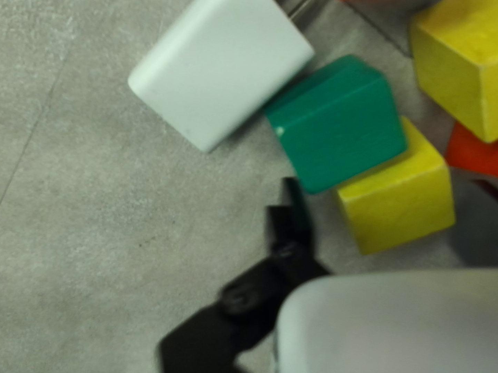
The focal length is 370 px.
[request] Quick check: width of the green block at x=332, y=117? Measure in centimeters. No need to be exact. Digits only.
[reply] 4
[request] Can you see whether the yellow block at x=395, y=198 or the white block at x=233, y=49 is farther from the camera?
[reply] yellow block
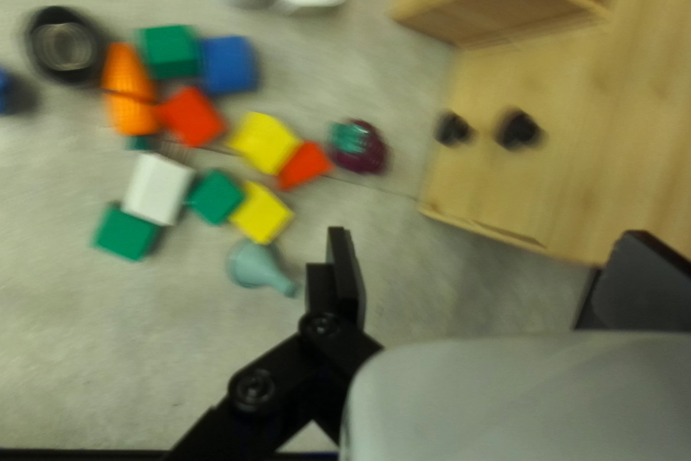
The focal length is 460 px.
[request] Quick check: width of the orange toy at x=192, y=119? Measure in centimeters. No need to be exact. Digits only.
[reply] 4
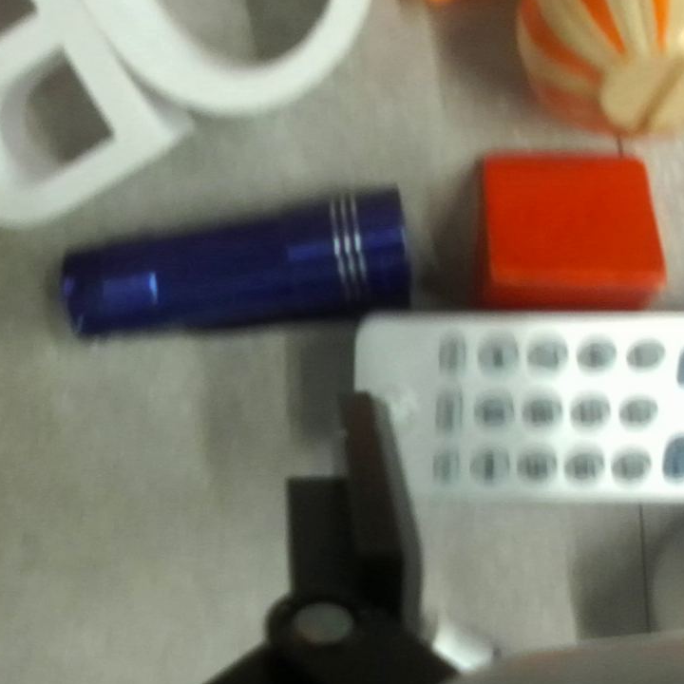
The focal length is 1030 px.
[request] Quick check: width of the red block at x=571, y=252? Measure in centimeters. No need to be exact. Digits only.
[reply] 4
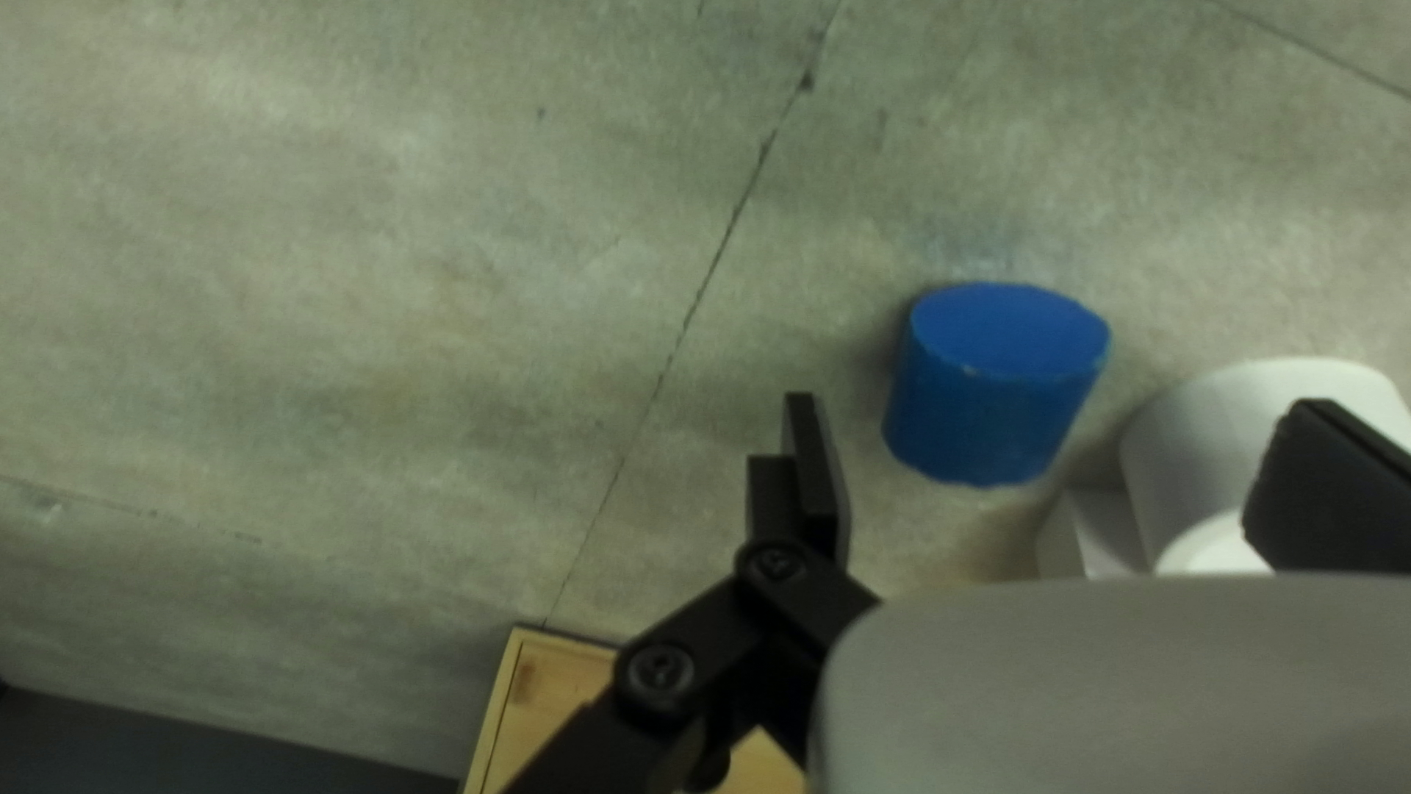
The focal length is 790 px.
[request] Quick check: width of the blue block at x=1007, y=340? Measure in centimeters. No need to be exact. Digits only.
[reply] 4
